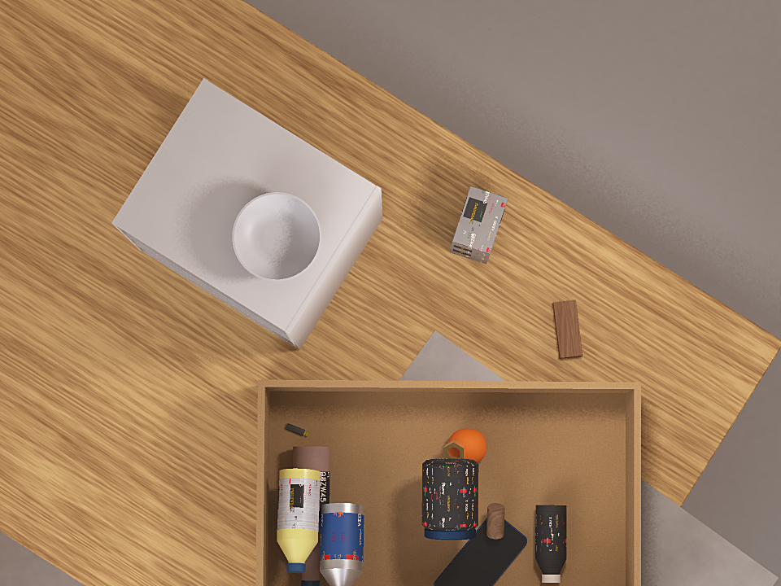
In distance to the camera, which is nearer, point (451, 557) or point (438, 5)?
point (451, 557)

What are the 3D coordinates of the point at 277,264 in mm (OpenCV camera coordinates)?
(-166, -41, 4163)

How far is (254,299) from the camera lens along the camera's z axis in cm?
416.5

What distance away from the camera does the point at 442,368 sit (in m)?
4.600

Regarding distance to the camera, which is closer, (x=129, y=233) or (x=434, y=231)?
(x=129, y=233)

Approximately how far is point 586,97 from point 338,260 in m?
1.335

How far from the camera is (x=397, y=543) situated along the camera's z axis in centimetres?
457.6

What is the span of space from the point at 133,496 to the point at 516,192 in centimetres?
79.6

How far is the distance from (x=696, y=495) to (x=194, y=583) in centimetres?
120.9

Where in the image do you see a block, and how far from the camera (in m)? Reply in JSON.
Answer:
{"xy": [567, 329], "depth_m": 4.574}

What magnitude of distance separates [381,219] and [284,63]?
0.993 ft

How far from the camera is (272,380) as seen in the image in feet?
14.531

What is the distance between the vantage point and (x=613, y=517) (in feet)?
15.022

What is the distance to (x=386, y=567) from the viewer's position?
4574mm

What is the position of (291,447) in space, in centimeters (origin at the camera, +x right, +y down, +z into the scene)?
(-16.0, 25.0, 458.8)

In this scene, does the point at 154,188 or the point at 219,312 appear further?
the point at 219,312

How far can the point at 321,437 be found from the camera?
4589 millimetres

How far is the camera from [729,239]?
5415mm

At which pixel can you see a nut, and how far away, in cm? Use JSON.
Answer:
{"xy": [456, 445], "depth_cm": 450.8}
